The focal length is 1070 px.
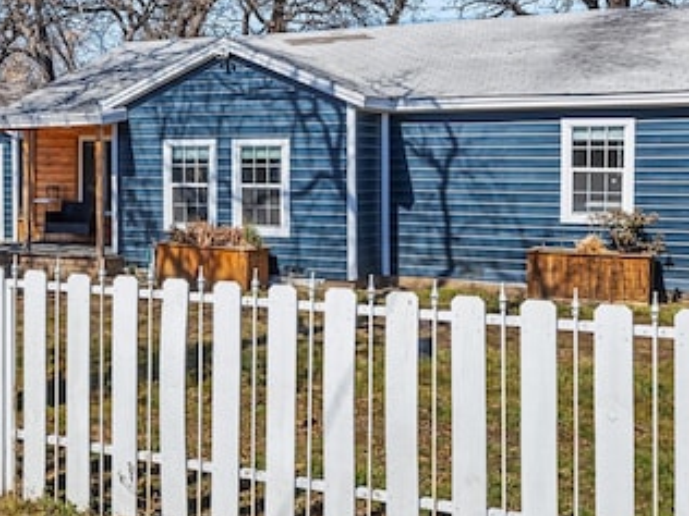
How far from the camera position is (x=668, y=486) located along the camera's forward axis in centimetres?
618

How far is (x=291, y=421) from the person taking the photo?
4.86 m

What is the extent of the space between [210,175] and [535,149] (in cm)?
500

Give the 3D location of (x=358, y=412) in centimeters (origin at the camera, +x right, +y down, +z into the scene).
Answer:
(9, 107, 766)

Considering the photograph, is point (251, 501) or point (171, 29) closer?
point (251, 501)

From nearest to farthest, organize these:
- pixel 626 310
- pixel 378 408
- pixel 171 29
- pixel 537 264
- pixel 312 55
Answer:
pixel 626 310 → pixel 378 408 → pixel 537 264 → pixel 312 55 → pixel 171 29

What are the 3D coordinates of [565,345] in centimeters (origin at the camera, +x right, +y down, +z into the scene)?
(212, 82, 1091)

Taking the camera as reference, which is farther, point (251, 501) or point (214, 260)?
point (214, 260)

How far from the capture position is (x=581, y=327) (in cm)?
455

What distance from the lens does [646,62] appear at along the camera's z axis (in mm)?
15881

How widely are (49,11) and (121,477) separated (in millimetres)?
5959

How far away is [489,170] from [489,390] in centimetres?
815

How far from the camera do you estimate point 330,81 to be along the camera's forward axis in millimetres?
15696

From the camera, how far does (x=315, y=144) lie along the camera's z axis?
16.1m

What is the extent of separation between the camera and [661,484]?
623cm

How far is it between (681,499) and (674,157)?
11408 mm

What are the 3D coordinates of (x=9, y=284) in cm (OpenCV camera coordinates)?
(-176, 14, 552)

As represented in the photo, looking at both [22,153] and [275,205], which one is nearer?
[275,205]

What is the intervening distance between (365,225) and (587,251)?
3.27 m

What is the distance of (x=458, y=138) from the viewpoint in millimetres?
16266

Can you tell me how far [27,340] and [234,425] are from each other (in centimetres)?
119

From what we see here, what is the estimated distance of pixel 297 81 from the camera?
1605 centimetres

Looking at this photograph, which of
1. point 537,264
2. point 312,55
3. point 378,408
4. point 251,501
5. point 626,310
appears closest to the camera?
point 626,310
